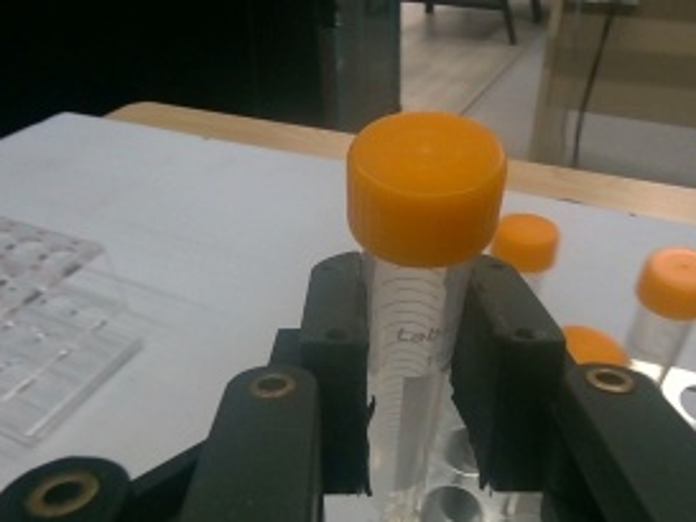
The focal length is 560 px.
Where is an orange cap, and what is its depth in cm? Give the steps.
Position in the image: (427, 159)
Endpoints: (427, 113), (427, 266)
Span in the image = 266 - 113 = 153 px
Real span ~ 1.8 cm
Distance from the camera = focal length * real span / span in the image = 560 * 1.8 / 153 = 6.6 cm
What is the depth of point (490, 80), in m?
2.751
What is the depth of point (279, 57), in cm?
145.8
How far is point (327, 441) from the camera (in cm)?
7.9
